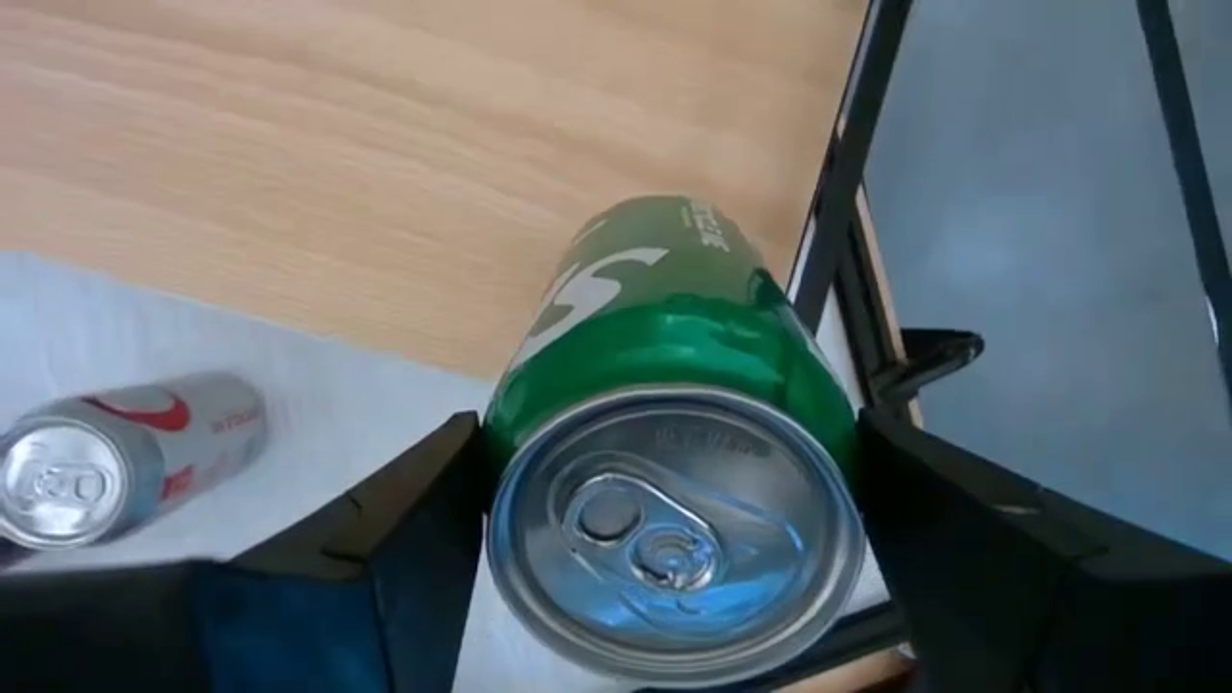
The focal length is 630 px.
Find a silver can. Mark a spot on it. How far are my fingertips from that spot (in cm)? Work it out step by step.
Where the fingertips would meet: at (677, 454), depth ~ 10.9 cm
Silver can: at (112, 453), depth ~ 25.3 cm
Ahead = object depth - fingertip depth = 25.3 - 10.9 = 14.4 cm
Right of the fingertips ~ -21.6 cm
Down from the fingertips ~ 2.5 cm
Total distance = sqrt(ahead**2 + right**2 + down**2) = sqrt(14.4**2 + (-21.6)**2 + 2.5**2) = 26.1 cm
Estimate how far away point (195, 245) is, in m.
0.230
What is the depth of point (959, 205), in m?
1.276
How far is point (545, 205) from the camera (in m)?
0.248
